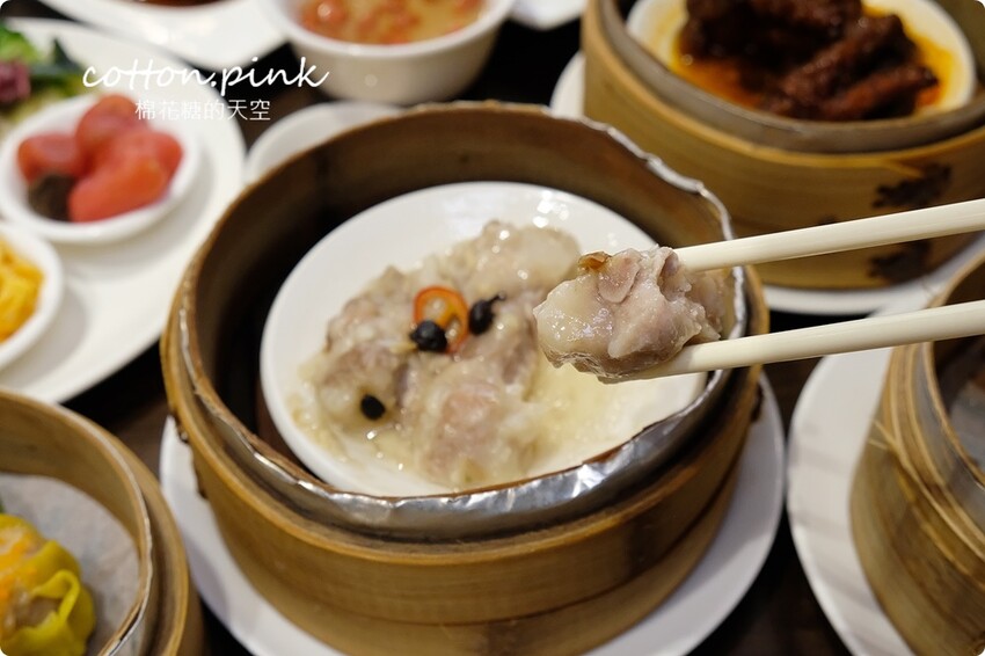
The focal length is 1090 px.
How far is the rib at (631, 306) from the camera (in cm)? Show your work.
Edge pixels: (536, 325), (728, 302)
Actual size ≈ 4.7 cm
Size in the image = sqrt((728 - 536)^2 + (325 - 302)^2) = 193 px
Depth = focal length * actual size / size in the image = 1090 * 4.7 / 193 = 26.5 cm
